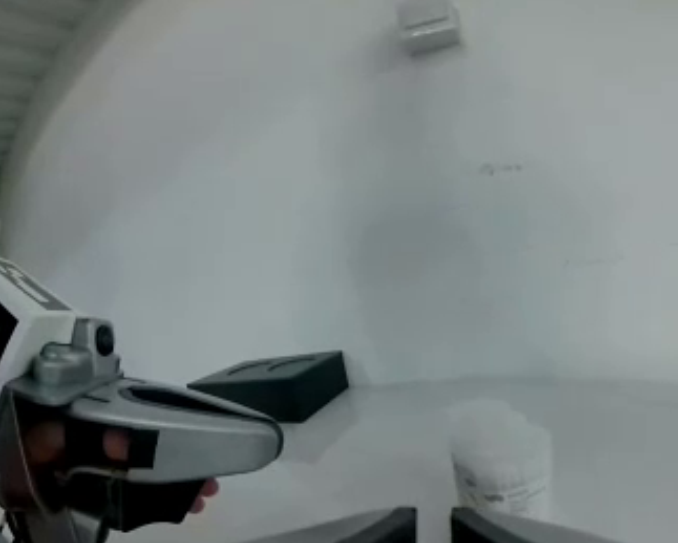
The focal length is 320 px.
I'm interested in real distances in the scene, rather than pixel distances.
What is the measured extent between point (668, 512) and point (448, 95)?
561 mm

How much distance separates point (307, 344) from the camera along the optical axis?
586 mm

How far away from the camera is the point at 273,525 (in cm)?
22.3

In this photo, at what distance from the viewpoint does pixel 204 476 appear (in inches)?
5.28

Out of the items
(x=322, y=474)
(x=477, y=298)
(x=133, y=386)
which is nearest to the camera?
(x=133, y=386)

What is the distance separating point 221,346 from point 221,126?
468mm

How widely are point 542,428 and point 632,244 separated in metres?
0.291

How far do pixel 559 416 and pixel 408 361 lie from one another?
258 millimetres

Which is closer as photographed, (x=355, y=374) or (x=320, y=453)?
(x=320, y=453)

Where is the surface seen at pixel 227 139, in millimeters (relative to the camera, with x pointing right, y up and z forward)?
(-234, 275, 677)

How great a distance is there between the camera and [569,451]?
20.6cm

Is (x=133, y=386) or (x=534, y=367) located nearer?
(x=133, y=386)

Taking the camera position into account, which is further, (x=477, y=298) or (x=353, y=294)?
(x=353, y=294)

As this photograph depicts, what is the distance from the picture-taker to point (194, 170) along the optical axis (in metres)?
0.732

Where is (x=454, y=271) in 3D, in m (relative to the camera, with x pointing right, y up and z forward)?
(0.167, 0.004, 0.450)

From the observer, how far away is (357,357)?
535mm

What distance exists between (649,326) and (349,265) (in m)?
0.475

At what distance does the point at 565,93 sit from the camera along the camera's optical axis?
14.39 inches

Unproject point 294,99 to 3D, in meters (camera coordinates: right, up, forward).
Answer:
(-0.090, 0.316, 0.592)

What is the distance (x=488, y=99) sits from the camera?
423mm

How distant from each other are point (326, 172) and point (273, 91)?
22.0cm

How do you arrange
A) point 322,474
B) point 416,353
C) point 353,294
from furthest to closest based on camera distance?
point 353,294
point 416,353
point 322,474

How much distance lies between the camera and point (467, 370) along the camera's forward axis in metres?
0.440
